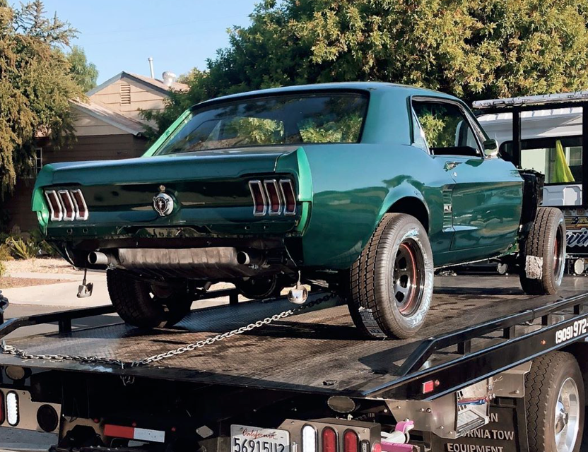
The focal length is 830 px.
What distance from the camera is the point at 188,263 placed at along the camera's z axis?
166 inches

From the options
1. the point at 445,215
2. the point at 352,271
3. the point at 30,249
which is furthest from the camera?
the point at 30,249

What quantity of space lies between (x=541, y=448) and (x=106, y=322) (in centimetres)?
714

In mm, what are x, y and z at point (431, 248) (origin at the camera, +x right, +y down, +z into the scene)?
(825, 138, 4973)

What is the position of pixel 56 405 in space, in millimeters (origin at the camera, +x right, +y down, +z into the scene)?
(-1188, 895, 4137)

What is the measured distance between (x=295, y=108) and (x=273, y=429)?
2.11m

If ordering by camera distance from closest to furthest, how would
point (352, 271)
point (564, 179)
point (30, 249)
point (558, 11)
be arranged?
point (352, 271) < point (564, 179) < point (558, 11) < point (30, 249)

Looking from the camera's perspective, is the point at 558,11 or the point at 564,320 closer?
the point at 564,320

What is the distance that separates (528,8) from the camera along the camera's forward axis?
16.8 metres

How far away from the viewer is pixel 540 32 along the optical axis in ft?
55.1

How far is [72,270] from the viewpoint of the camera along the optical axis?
1956cm

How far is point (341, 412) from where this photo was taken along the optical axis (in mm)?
3201

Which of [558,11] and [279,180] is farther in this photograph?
[558,11]

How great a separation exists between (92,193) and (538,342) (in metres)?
2.53

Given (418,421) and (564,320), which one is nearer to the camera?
(418,421)

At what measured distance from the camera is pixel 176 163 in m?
4.11

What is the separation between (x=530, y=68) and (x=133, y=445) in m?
14.6

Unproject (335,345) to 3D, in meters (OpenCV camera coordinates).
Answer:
(0.22, 0.62, 4.31)

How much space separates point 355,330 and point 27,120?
19179 millimetres

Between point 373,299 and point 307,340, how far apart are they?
53 centimetres

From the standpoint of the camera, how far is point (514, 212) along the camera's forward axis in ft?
19.6

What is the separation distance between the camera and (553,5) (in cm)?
1730

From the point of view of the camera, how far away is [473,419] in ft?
13.3
